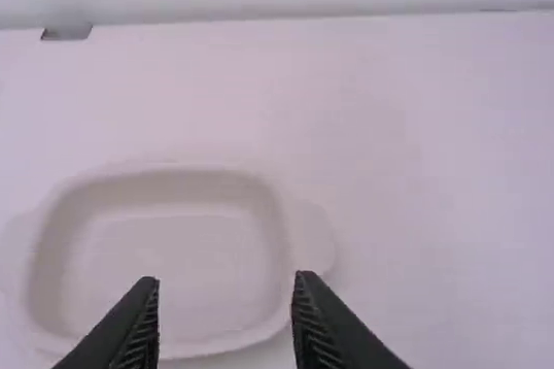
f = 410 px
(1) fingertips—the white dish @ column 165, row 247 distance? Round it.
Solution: About 24 cm.
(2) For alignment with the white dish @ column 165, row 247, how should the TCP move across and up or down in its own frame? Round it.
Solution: 5 cm left, 14 cm down.
